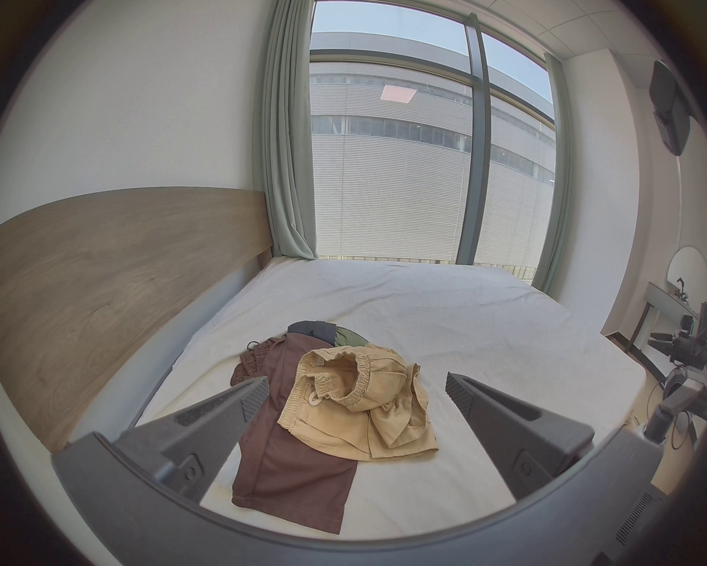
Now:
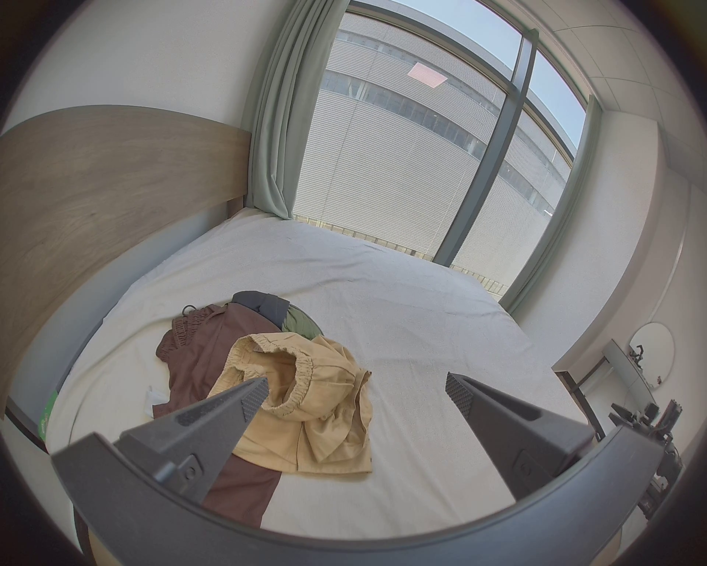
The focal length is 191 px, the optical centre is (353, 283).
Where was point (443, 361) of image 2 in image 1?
[485, 347]
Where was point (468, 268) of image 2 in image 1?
[495, 262]
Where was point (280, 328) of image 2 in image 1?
[333, 345]
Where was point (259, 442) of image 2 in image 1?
[334, 435]
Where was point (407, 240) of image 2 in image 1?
[428, 251]
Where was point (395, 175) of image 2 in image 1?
[398, 195]
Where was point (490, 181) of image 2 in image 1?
[485, 171]
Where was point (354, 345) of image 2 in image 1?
[400, 349]
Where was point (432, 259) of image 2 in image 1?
[455, 262]
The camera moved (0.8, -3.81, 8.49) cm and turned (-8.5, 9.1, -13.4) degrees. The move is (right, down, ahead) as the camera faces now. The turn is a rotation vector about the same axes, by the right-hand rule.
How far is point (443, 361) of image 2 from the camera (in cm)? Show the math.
Same point in image 1: (485, 347)
Lens distortion: too large to triangulate
Estimated depth ≈ 56.4 cm
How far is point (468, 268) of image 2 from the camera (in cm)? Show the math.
Same point in image 1: (495, 262)
Lens distortion: too large to triangulate
Estimated depth ≈ 158.9 cm
